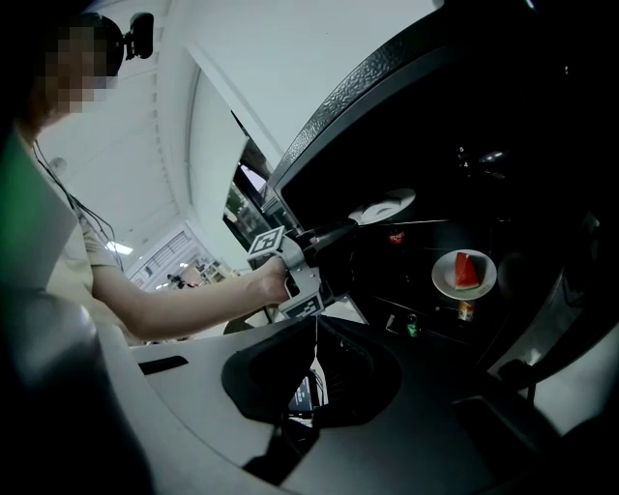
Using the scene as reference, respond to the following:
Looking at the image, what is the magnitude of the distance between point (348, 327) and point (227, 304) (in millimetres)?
173

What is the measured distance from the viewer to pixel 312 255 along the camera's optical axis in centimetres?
21.8

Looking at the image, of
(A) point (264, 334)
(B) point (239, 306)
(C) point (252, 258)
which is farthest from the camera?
(C) point (252, 258)

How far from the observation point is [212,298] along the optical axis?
17.3cm

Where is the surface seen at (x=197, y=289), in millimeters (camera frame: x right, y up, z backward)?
(-175, -64, -178)

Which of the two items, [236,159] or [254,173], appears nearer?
[236,159]

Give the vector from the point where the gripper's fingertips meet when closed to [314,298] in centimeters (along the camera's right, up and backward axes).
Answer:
(0.6, -1.0, -6.4)

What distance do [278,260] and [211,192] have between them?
2373 mm

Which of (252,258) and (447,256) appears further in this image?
(447,256)

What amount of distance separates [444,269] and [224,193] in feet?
7.06

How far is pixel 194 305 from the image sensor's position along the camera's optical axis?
0.531 feet

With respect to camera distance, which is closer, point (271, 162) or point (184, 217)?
point (271, 162)

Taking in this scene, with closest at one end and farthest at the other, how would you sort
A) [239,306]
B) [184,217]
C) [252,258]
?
[239,306]
[252,258]
[184,217]

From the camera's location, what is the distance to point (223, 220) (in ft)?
7.16

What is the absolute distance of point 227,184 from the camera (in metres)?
1.48

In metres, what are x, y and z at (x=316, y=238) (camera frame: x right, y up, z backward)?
(0.001, 0.013, -0.228)

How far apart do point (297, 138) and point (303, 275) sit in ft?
0.54

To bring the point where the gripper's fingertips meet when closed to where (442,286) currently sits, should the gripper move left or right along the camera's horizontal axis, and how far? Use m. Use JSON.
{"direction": "right", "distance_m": 0.283}

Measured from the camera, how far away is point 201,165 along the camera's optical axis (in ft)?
5.06

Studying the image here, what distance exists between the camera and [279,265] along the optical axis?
204mm

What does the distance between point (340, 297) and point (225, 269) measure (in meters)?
4.55

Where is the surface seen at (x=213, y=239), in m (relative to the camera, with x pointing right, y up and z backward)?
(-2.628, 0.184, -3.291)

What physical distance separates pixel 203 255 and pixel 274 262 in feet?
16.29

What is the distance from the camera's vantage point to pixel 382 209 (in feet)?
0.90

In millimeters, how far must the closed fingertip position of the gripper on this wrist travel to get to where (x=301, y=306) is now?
65

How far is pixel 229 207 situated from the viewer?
185.8 cm

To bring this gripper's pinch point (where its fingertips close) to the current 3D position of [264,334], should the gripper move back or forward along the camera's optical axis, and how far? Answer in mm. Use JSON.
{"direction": "back", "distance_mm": 34}
